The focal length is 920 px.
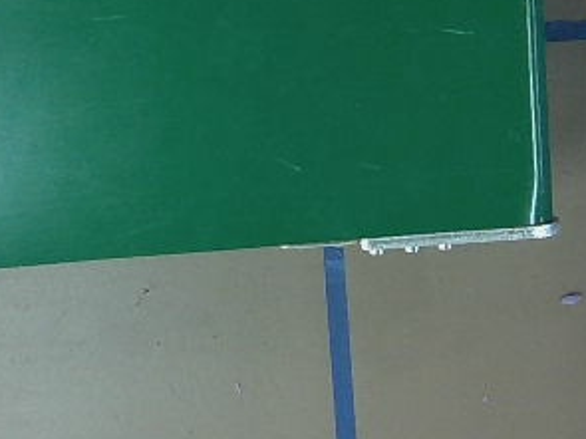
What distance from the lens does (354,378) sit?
46.6 centimetres

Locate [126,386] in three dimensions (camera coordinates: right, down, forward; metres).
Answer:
(-0.083, 0.082, 0.469)

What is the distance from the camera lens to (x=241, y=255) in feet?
1.483

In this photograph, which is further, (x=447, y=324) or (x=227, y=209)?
(x=447, y=324)

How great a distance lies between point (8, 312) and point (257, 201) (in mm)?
163

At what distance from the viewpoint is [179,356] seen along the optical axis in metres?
0.465

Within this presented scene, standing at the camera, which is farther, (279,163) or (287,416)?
(287,416)

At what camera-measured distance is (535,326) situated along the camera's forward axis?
45.9cm

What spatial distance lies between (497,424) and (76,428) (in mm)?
211

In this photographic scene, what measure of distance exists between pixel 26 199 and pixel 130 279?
3.80 inches

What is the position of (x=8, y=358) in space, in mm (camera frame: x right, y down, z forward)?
(-141, 68, 466)

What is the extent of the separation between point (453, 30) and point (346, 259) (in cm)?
13.9

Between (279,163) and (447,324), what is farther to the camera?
(447,324)

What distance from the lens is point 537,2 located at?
0.354 meters

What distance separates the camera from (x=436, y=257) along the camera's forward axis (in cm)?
45.1

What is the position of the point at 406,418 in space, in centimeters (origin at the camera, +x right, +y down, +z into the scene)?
(5.7, 9.9, 47.1)

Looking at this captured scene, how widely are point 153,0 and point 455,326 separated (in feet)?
0.723

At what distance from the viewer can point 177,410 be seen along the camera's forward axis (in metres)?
0.471

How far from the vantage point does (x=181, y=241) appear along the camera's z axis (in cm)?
37.3

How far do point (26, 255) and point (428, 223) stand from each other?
16.2cm

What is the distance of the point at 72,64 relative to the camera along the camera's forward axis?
357 millimetres
